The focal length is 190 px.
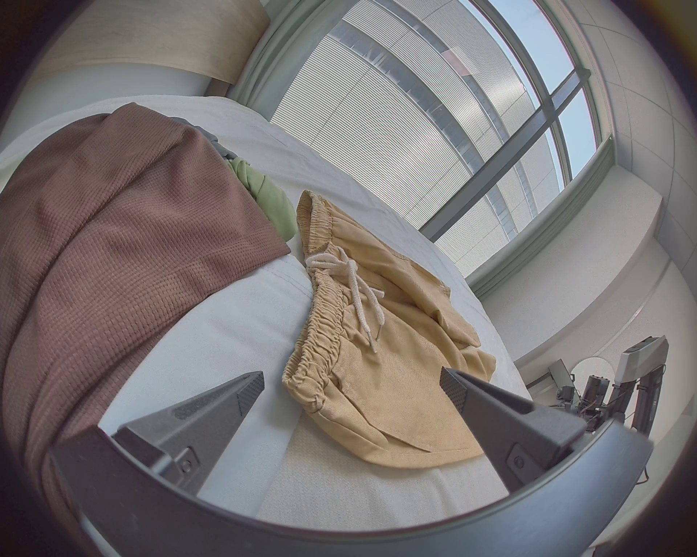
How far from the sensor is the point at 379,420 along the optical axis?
0.147 m

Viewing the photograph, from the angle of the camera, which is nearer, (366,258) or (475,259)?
(366,258)

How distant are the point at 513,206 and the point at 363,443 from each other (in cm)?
196.6

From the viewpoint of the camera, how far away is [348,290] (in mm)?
188

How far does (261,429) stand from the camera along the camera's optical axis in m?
0.081

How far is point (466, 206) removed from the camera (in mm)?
1211

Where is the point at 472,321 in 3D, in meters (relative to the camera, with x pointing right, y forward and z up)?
(0.466, 0.619, -0.158)

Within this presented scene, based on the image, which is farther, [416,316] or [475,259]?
[475,259]

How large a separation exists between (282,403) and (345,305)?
0.098 meters

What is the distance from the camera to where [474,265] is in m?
1.638

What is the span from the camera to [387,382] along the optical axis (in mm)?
187

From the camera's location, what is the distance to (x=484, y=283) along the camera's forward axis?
65.80 inches

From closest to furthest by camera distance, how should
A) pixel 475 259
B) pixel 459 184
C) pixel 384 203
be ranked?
pixel 384 203 < pixel 459 184 < pixel 475 259

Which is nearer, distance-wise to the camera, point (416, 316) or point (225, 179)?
point (225, 179)

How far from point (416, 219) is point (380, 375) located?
1406 millimetres

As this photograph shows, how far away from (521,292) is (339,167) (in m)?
2.079

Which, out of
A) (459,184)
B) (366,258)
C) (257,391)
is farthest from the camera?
(459,184)

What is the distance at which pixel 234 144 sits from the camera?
303 mm

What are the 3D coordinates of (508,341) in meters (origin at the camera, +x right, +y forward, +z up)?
(1.626, 1.490, -0.631)

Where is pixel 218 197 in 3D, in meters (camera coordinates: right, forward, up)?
(-0.103, 0.125, 0.065)

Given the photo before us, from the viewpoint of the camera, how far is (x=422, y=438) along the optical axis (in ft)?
0.519

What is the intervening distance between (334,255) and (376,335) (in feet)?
0.336

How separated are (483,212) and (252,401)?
1.773 m
